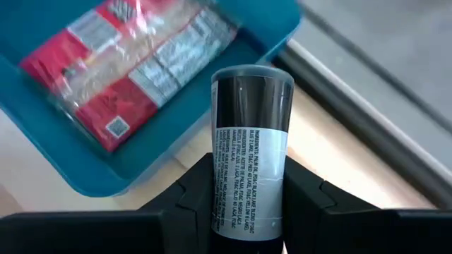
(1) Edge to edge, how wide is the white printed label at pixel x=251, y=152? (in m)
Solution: 0.024 metres
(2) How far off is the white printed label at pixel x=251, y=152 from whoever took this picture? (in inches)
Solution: 3.0 inches
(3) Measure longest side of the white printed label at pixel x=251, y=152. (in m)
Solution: 0.037 metres
